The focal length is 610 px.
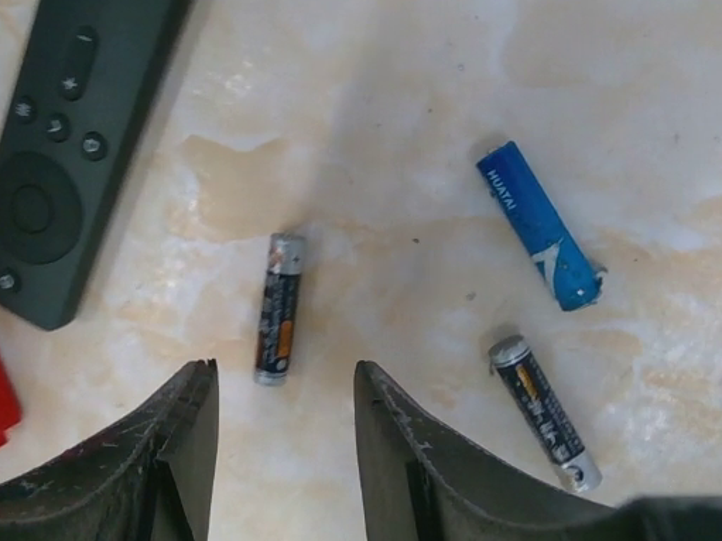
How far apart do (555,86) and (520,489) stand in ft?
0.35

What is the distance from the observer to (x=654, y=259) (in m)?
0.15

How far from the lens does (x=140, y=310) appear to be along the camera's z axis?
0.18 metres

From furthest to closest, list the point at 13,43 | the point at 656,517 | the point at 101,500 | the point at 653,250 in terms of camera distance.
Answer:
the point at 13,43 → the point at 653,250 → the point at 101,500 → the point at 656,517

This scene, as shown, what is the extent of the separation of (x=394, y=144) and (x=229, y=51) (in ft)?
0.17

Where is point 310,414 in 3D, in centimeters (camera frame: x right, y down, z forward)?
(-1.5, 4.2, 17.8)

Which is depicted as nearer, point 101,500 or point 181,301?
point 101,500

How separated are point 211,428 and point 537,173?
9.8 centimetres

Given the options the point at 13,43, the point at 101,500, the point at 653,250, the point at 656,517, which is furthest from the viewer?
the point at 13,43

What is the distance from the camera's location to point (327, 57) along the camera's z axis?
0.522 feet

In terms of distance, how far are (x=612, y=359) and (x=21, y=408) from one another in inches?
7.30

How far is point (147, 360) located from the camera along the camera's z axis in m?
0.18

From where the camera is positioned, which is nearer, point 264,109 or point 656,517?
point 656,517

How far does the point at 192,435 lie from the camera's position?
0.10m

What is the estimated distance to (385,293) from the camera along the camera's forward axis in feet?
0.55

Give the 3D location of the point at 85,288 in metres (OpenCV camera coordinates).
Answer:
(-0.087, 0.006, 0.185)

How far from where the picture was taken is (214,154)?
0.17 metres

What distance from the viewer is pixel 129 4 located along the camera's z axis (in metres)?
0.15

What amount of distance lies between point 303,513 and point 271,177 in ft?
0.33

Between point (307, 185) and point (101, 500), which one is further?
point (307, 185)

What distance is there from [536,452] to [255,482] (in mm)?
83

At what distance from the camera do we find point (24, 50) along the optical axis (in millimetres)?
160

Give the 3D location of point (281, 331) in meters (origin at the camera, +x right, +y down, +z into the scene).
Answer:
(-0.022, 0.017, 0.166)
